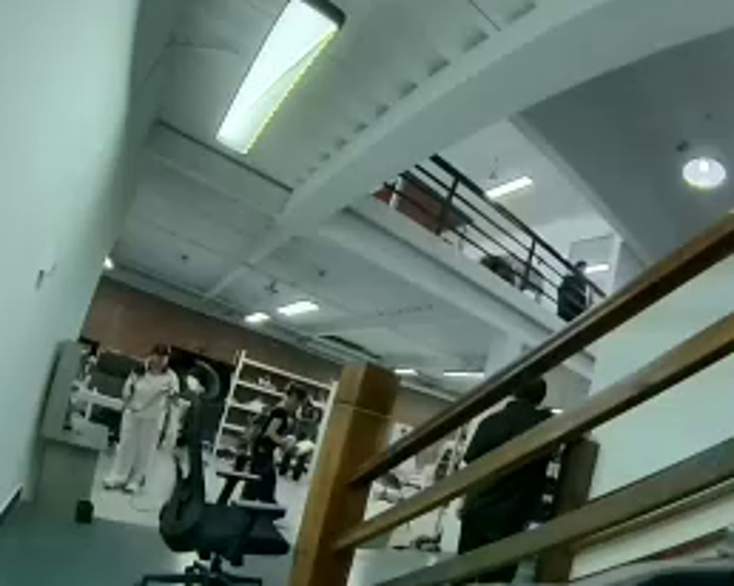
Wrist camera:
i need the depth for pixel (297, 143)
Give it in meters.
2.761m
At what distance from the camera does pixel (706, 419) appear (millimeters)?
1557mm
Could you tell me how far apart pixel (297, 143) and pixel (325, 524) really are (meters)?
2.240m
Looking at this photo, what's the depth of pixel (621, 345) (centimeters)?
215.4cm
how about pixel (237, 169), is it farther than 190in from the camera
no
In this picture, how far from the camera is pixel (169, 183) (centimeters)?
389.0cm
